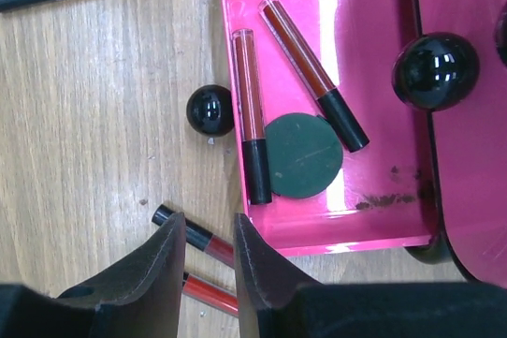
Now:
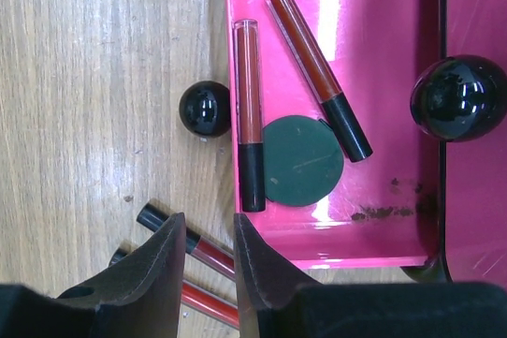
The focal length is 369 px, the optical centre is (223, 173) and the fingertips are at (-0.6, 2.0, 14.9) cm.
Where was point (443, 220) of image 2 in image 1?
[440, 201]
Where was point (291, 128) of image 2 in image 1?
[291, 125]
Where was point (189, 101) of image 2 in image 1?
[195, 104]
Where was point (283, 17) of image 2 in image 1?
[276, 24]
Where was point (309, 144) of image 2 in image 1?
[309, 138]
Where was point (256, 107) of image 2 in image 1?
[257, 106]
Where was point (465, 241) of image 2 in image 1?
[464, 220]
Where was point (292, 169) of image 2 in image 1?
[294, 162]
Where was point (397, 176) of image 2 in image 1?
[396, 164]
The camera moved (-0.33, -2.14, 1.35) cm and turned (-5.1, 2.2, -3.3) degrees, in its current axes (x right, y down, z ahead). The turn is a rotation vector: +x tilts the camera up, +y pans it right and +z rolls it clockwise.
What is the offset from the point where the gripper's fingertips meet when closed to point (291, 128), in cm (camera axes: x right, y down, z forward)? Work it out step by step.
In image 1: (291, 125)
Lens distortion: small
Corrected for the turn = (291, 125) rotated by (5.1, -2.2, 3.3) degrees = (281, 95)
Parallax in y = 95 - 128 = -33 px
Pixels from centre = 95 - 173 = -78 px
Depth = (focal length · move down - pixels from centre · move ahead) / parallax = (369 · (-2.14) - (-78) · 1.35) / (-33) = (-789.66 - (-105.3)) / (-33) = -684.36 / (-33) = 20.7 cm
Right of the camera = (x - centre x) · depth / focal length = (291 - 223) · 20.7 / 369 = 3.8 cm
Down from the camera = (y - centre y) · depth / focal length = (128 - 173) · 20.7 / 369 = -2.5 cm
Offset = (right, down, depth) - fingertips = (3.8, -2.5, 20.7) - (-0.6, 2.0, 14.9) = (4.4, -4.5, 5.8) cm
Is that point where the fingertips would close? no
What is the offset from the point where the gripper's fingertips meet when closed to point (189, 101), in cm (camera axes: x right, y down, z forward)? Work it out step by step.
In image 1: (195, 104)
Lens distortion: small
Corrected for the turn = (195, 104) rotated by (5.1, -2.2, 3.3) degrees = (185, 67)
Parallax in y = 67 - 101 = -34 px
Pixels from centre = 67 - 173 = -106 px
Depth = (focal length · move down - pixels from centre · move ahead) / parallax = (369 · (-2.14) - (-106) · 1.35) / (-34) = (-789.66 - (-143.1)) / (-34) = -646.56 / (-34) = 19.0 cm
Right of the camera = (x - centre x) · depth / focal length = (189 - 223) · 19.0 / 369 = -1.8 cm
Down from the camera = (y - centre y) · depth / focal length = (101 - 173) · 19.0 / 369 = -3.7 cm
Offset = (right, down, depth) - fingertips = (-1.8, -3.7, 19.0) - (-0.6, 2.0, 14.9) = (-1.2, -5.7, 4.1) cm
Is that point where the fingertips would close? no
